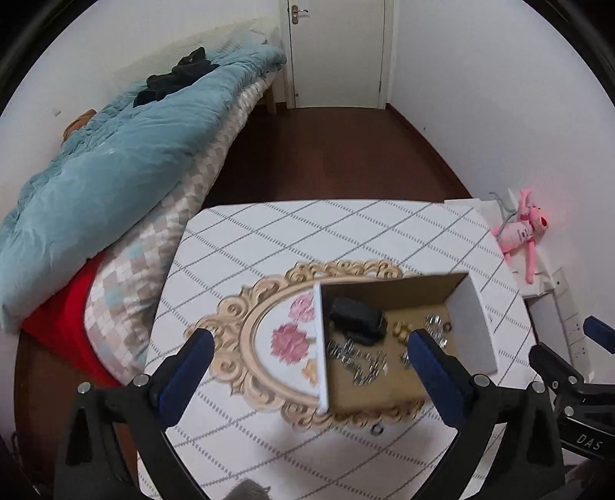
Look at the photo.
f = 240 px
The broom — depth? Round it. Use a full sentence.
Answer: I don't see any broom in this image.
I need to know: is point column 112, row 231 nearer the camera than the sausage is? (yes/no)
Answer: I can't tell, because I don't see any sausage.
